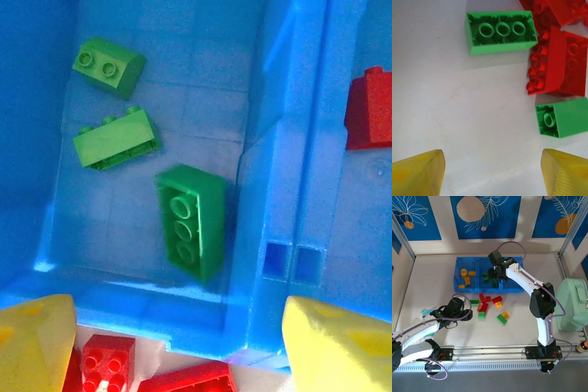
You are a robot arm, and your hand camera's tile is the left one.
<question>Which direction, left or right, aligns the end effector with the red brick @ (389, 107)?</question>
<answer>right</answer>
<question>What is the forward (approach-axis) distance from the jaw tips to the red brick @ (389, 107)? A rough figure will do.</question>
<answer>~11 cm</answer>
